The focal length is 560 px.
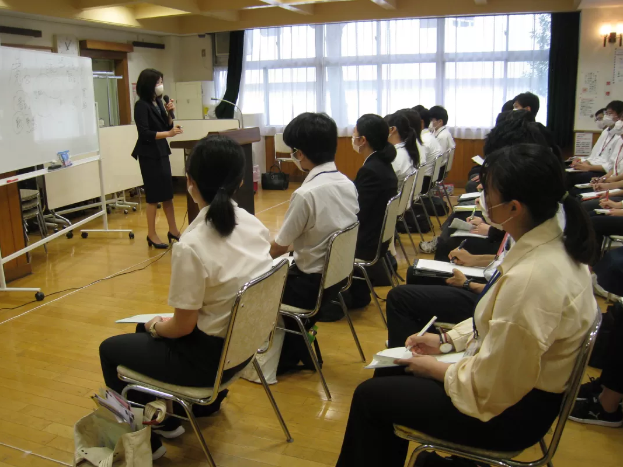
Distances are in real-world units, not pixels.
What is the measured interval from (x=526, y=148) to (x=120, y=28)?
7.08 meters

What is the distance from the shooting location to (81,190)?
19.8ft

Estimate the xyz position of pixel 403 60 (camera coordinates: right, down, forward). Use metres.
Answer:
(1.31, -2.47, 7.95)

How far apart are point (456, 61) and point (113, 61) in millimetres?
4745

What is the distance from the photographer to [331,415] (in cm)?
240

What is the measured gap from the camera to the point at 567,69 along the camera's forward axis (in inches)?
282

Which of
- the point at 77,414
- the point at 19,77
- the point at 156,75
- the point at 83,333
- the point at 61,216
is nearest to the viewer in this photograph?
the point at 77,414

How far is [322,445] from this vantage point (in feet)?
7.19

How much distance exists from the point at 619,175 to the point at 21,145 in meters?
4.91

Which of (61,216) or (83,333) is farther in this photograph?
(61,216)

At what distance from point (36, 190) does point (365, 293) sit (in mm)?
3497

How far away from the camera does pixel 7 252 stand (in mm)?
4110

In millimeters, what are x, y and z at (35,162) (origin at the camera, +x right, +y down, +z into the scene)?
(-2079, -534, 4152)

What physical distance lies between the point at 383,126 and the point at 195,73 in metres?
6.36

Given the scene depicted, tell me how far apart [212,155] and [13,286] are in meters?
2.99

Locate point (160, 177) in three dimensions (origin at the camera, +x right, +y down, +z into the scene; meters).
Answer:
(-1.32, -0.49, 4.86)

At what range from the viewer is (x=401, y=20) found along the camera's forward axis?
783 centimetres

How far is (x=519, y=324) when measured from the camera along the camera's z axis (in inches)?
52.1

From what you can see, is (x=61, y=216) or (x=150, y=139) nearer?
(x=150, y=139)

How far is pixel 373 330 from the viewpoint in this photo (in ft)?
10.7

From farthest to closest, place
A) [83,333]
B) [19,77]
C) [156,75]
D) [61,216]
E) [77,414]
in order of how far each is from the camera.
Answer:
[61,216]
[156,75]
[19,77]
[83,333]
[77,414]

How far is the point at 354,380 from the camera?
106 inches

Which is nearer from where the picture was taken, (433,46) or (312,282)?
(312,282)
